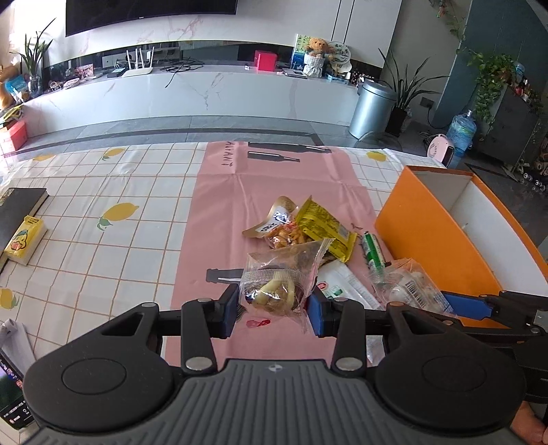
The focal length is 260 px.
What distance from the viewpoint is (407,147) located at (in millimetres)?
1716

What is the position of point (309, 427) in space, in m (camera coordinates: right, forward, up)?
(0.007, 0.040, -0.040)

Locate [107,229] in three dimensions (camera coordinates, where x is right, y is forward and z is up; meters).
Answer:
(-0.233, 0.302, 0.000)

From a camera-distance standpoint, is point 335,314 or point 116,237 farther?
point 116,237

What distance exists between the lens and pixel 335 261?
31.7 centimetres

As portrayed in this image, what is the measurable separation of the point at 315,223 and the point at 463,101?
8.999 ft

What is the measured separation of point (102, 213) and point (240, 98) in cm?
141.8

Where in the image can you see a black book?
(21, 209)

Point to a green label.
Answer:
(373,251)

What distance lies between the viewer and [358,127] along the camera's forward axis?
1.591m

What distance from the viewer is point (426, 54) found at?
1.503 m

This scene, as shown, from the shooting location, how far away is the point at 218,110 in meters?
1.504

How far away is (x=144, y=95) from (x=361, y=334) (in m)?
1.733

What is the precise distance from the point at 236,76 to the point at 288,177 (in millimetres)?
1295

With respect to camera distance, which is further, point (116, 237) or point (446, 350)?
point (116, 237)

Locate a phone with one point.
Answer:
(10, 394)

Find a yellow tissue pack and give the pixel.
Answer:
(26, 240)

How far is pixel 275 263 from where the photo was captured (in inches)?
5.73

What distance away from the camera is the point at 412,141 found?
6.038ft

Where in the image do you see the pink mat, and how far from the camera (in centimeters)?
(274, 178), 42.4 centimeters

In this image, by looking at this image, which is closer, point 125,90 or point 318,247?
point 318,247

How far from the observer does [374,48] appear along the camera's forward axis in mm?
1479
